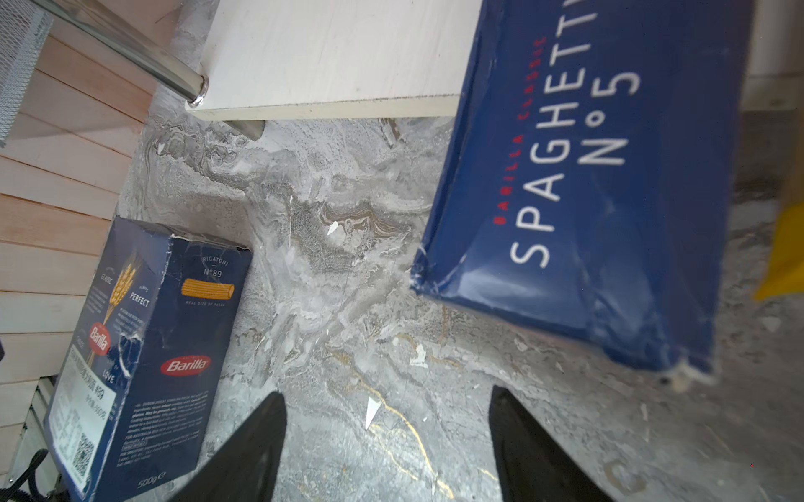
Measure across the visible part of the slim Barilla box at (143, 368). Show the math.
Real size ≈ 15.0 cm
Endpoints: (68, 348), (215, 387)
Apparent size = √((215 − 68)² + (387 − 348)²) = 152 px
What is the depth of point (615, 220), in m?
0.06
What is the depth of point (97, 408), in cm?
21.7
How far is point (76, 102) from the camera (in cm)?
47.7
